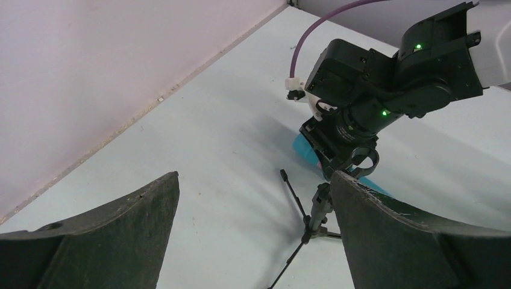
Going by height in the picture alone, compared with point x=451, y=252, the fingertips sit higher.
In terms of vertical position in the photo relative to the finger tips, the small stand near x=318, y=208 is further down.
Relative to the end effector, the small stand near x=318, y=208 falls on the right.
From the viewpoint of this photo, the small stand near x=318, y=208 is 0.297 meters away.
